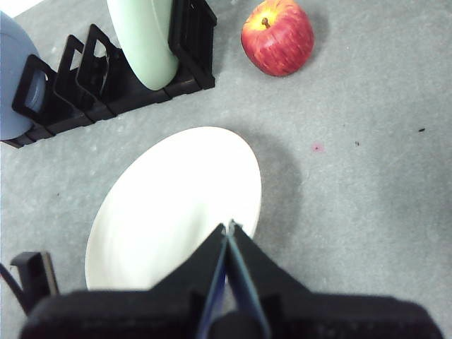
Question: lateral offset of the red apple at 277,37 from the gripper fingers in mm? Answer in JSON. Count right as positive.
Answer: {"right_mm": 45}

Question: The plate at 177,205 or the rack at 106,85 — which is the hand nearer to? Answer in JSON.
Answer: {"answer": "plate"}

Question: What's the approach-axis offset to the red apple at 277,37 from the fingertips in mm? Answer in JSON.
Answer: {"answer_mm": 222}

